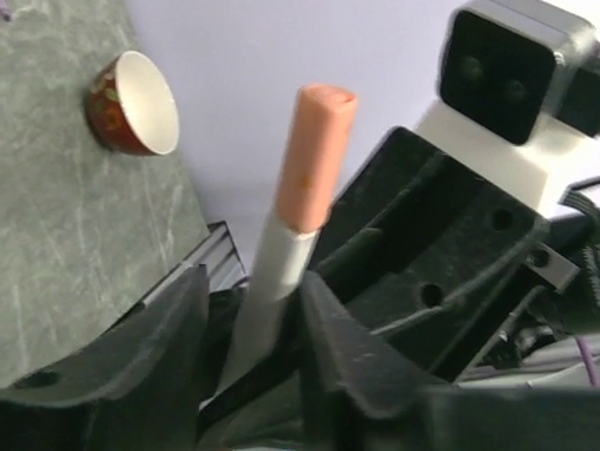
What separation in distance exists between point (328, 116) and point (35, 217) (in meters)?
0.443

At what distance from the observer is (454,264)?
16.8 centimetres

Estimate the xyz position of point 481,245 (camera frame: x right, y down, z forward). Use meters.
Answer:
(0.056, 0.006, 0.168)

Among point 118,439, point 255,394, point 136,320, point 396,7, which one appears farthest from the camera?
point 396,7

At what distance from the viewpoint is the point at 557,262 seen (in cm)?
17.7

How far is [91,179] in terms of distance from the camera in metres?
0.556

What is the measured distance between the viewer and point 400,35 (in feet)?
2.316

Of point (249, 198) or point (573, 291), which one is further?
point (249, 198)

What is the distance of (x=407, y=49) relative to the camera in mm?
711

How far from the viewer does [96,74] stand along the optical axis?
23.95 inches

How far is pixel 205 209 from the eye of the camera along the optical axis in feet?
2.742

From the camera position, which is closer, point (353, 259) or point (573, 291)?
point (353, 259)

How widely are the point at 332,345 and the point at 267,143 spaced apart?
2.330 feet

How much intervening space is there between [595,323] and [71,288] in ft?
1.389

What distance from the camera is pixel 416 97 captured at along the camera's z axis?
72.9 centimetres

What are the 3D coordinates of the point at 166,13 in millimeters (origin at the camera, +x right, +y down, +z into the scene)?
(-189, -301, 751)

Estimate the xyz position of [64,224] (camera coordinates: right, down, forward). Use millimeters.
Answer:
(-223, -1, 501)

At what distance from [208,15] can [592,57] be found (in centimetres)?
65.3

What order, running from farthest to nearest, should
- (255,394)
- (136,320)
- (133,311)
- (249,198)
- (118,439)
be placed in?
(249,198), (133,311), (255,394), (136,320), (118,439)

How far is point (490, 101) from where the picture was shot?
0.194 m

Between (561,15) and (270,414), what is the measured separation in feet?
0.503

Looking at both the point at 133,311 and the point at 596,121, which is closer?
the point at 596,121

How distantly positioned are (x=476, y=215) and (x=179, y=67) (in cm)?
68.1
